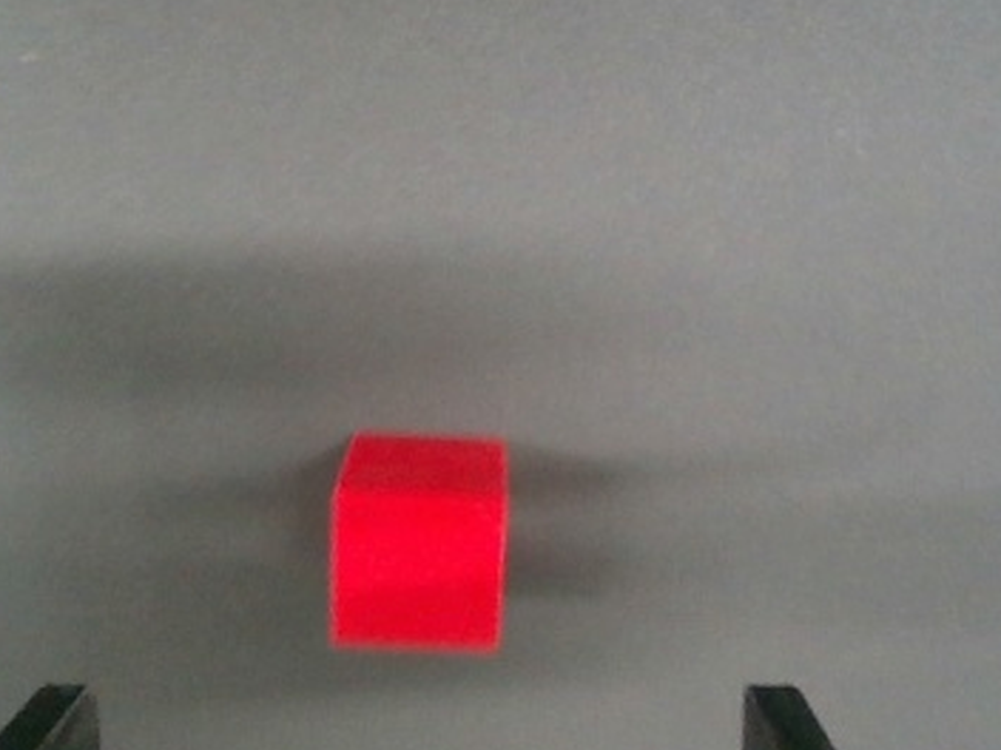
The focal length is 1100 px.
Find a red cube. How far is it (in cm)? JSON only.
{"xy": [422, 504], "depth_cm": 22.1}
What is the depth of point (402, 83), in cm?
23.9
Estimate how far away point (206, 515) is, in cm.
26.1
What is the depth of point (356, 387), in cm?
25.4
